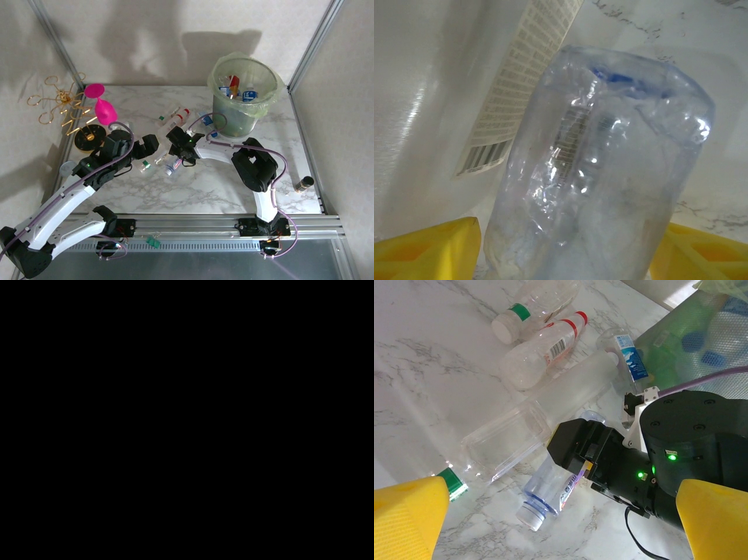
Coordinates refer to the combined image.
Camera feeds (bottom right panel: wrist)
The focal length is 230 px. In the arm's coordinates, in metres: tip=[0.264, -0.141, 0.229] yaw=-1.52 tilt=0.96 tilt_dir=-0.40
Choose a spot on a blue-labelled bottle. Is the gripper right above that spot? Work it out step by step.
Blue-labelled bottle: pixel (622, 350)
Spot straight below the gripper: (467, 490)
Offset right in the image ≈ 0.224 m
Offset up in the image ≈ 0.244 m
Image right, in the arm's axes = (cos(yaw), sin(yaw)) = (cos(-1.52), sin(-1.52)) = (0.051, -0.999)
Image up, in the arm's axes = (-sin(yaw), cos(yaw)) = (0.999, 0.051)
Move = offset right · image right + offset up · image up = 0.224 · (0.051, -0.999) + 0.244 · (0.999, 0.051) = (0.255, -0.211) m
Goal = tip + move = (0.264, -0.141) + (0.255, -0.211) = (0.519, -0.352) m
Length of the move = √(0.255² + (-0.211)²) = 0.331 m
Lined up (within 0.02 m)? 0.331 ≥ 0.02, so no
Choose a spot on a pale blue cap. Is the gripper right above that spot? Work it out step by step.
Pale blue cap: pixel (531, 517)
Spot straight below the gripper: (467, 490)
Offset right in the image ≈ 0.067 m
Offset up in the image ≈ -0.027 m
Image right, in the arm's axes = (cos(yaw), sin(yaw)) = (cos(-1.52), sin(-1.52)) = (0.051, -0.999)
Image up, in the arm's axes = (-sin(yaw), cos(yaw)) = (0.999, 0.051)
Move = offset right · image right + offset up · image up = 0.067 · (0.051, -0.999) + (-0.027) · (0.999, 0.051) = (-0.024, -0.068) m
Goal = tip + move = (0.264, -0.141) + (-0.024, -0.068) = (0.240, -0.209) m
Length of the move = √((-0.024)² + (-0.068)²) = 0.072 m
Lined up (within 0.02 m)? 0.072 ≥ 0.02, so no
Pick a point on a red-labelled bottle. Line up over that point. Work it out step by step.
Red-labelled bottle: pixel (543, 345)
Spot straight below the gripper: (467, 490)
Offset right in the image ≈ 0.064 m
Offset up in the image ≈ 0.194 m
Image right, in the arm's axes = (cos(yaw), sin(yaw)) = (cos(-1.52), sin(-1.52)) = (0.051, -0.999)
Image up, in the arm's axes = (-sin(yaw), cos(yaw)) = (0.999, 0.051)
Move = offset right · image right + offset up · image up = 0.064 · (0.051, -0.999) + 0.194 · (0.999, 0.051) = (0.197, -0.054) m
Goal = tip + move = (0.264, -0.141) + (0.197, -0.054) = (0.461, -0.195) m
Length of the move = √(0.197² + (-0.054)²) = 0.204 m
Lined up before moving (within 0.02 m)? 0.204 ≥ 0.02, so no
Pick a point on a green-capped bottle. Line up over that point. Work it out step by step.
Green-capped bottle: pixel (531, 306)
Spot straight below the gripper: (467, 490)
Offset right in the image ≈ 0.046 m
Offset up in the image ≈ 0.260 m
Image right, in the arm's axes = (cos(yaw), sin(yaw)) = (cos(-1.52), sin(-1.52)) = (0.051, -0.999)
Image up, in the arm's axes = (-sin(yaw), cos(yaw)) = (0.999, 0.051)
Move = offset right · image right + offset up · image up = 0.046 · (0.051, -0.999) + 0.260 · (0.999, 0.051) = (0.262, -0.033) m
Goal = tip + move = (0.264, -0.141) + (0.262, -0.033) = (0.526, -0.174) m
Length of the move = √(0.262² + (-0.033)²) = 0.264 m
Lined up before moving (within 0.02 m)? 0.264 ≥ 0.02, so no
